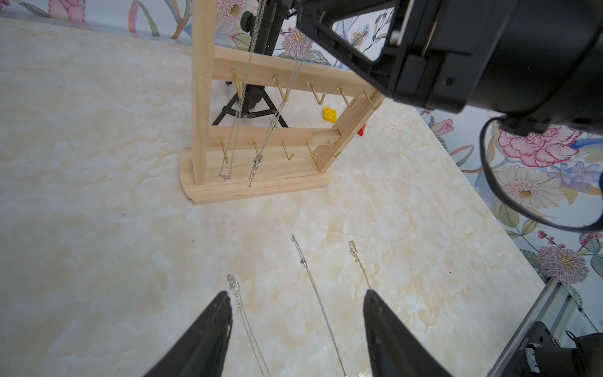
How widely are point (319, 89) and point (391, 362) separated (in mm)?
222

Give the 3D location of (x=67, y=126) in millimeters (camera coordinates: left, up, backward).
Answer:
(299, 69, -272)

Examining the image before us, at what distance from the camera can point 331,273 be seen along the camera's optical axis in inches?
12.48

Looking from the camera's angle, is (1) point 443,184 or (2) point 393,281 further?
(1) point 443,184

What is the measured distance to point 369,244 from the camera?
37.0 centimetres

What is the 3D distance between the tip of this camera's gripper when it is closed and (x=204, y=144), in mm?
195

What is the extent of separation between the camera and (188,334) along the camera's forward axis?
7.0cm

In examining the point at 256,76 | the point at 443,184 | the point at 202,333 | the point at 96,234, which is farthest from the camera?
the point at 443,184

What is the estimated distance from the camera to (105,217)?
0.243 meters

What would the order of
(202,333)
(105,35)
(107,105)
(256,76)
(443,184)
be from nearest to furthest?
(202,333) < (256,76) < (107,105) < (105,35) < (443,184)

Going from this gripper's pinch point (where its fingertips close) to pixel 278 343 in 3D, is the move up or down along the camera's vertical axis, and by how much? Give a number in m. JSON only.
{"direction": "down", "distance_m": 0.126}

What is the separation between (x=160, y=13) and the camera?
0.405 meters

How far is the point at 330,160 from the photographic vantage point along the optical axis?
0.362 metres

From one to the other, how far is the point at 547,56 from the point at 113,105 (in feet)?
1.431

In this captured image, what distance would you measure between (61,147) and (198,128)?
19.7cm

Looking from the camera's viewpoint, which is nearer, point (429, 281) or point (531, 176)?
point (429, 281)

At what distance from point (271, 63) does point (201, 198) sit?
7.29 inches

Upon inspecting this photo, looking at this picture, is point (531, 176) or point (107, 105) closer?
point (107, 105)

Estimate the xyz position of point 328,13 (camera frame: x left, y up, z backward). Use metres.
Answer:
(-0.019, 0.101, -0.134)

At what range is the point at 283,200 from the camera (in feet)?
1.131

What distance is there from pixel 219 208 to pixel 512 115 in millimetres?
297

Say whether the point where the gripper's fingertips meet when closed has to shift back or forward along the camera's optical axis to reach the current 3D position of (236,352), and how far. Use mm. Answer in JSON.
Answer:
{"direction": "forward", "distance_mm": 135}

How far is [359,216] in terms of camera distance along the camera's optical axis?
392mm

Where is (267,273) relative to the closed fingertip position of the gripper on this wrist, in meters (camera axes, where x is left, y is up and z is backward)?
(0.041, -0.062, -0.187)

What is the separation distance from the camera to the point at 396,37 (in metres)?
0.089

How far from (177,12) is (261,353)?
558 millimetres

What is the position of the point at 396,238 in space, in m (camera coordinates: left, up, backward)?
(-0.186, -0.098, -0.402)
